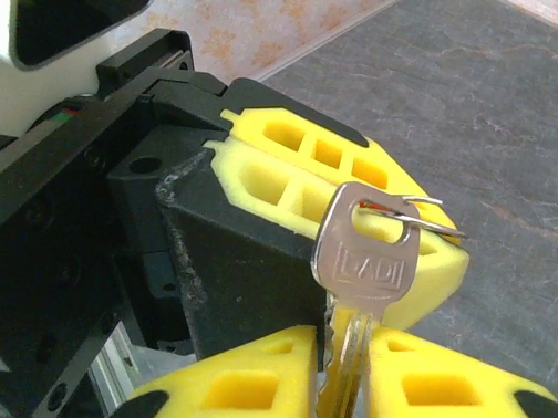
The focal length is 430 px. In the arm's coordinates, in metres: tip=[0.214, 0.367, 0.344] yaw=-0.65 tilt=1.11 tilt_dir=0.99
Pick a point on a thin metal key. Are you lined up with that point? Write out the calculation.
Thin metal key: pixel (369, 273)
Where the gripper would land if lowered straight down: (341, 344)
Gap right in the image ~ 0.007 m
Gap up in the image ~ 0.005 m
Image right, in the arm's axes = (cos(yaw), sin(yaw)) = (cos(-0.65), sin(-0.65)) = (0.796, -0.605)
Image up, in the arm's axes = (-sin(yaw), cos(yaw)) = (0.605, 0.796)
Move = gap right * image right + gap up * image up = 0.007 * (0.796, -0.605) + 0.005 * (0.605, 0.796) = (0.009, 0.000) m
Target = tip + move = (0.214, 0.367) + (0.009, 0.000) = (0.223, 0.367) m
Distance to move = sqrt(0.009**2 + 0.000**2) = 0.009 m
Lined up (within 0.02 m)? 0.009 < 0.02, so yes
